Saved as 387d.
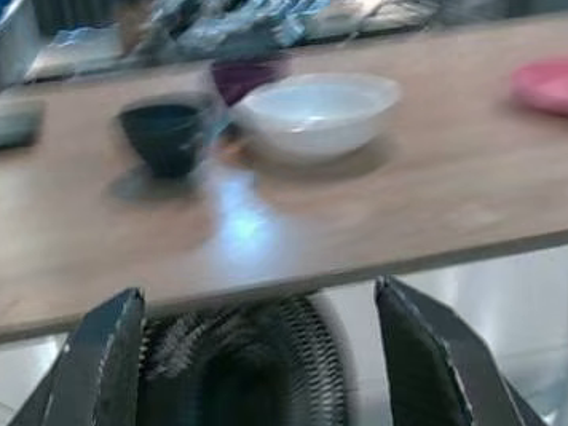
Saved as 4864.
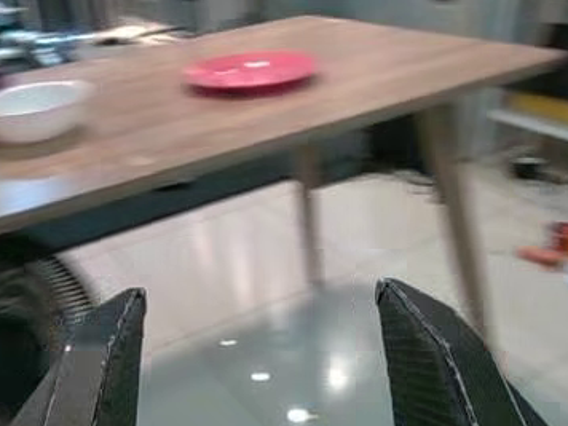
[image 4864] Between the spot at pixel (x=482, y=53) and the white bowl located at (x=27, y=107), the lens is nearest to the white bowl located at (x=27, y=107).
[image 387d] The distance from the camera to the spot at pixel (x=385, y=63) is 100.1cm.
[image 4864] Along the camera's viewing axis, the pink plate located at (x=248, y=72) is 97.7cm out.
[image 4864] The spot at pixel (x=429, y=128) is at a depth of 101.0cm.
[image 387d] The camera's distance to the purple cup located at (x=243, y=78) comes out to 94.3cm.
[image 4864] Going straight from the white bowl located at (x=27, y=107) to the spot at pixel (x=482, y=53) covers 66.0cm.
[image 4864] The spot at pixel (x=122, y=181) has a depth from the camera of 65.9cm.
